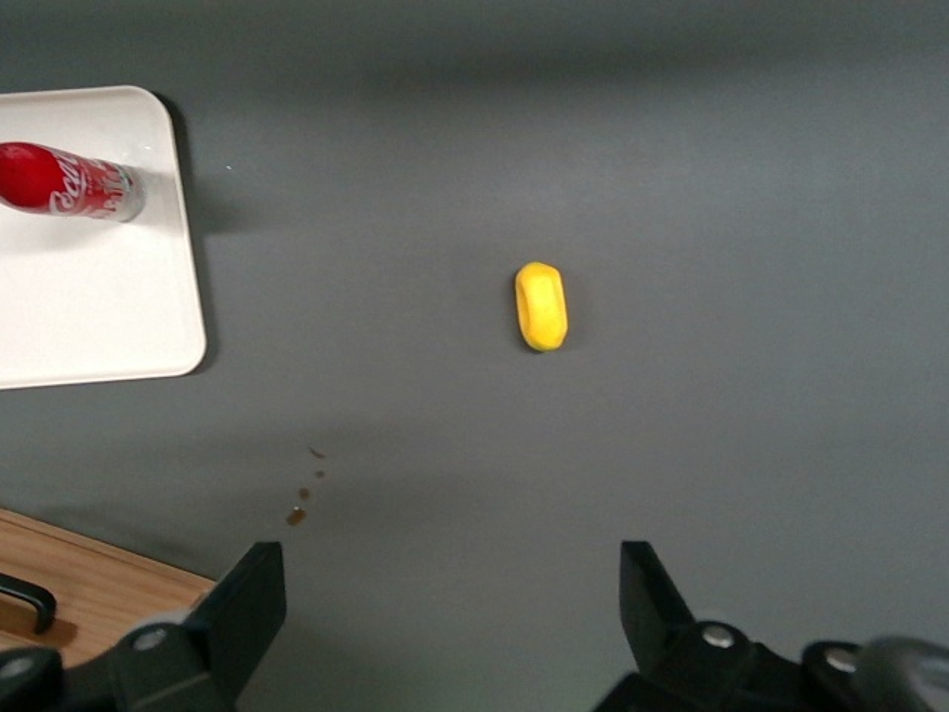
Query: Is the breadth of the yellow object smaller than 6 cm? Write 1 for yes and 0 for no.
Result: 1
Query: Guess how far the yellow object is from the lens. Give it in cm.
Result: about 51.3 cm
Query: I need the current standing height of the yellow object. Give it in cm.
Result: about 4.6 cm
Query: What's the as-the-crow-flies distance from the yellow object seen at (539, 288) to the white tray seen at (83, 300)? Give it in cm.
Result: about 43.8 cm
